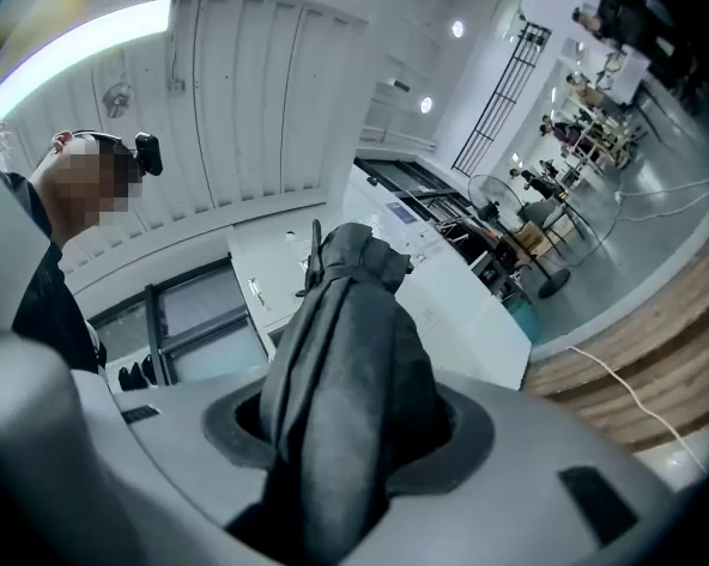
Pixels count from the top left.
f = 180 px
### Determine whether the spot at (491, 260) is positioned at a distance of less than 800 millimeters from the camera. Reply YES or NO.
NO.

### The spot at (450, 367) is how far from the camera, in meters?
About 0.843 meters.

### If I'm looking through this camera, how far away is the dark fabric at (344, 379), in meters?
About 0.068 meters.

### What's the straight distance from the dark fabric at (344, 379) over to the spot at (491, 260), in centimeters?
About 226.5 centimeters.

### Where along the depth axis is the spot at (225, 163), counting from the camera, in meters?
About 1.193 meters.

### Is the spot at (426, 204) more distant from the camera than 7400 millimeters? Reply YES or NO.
NO.

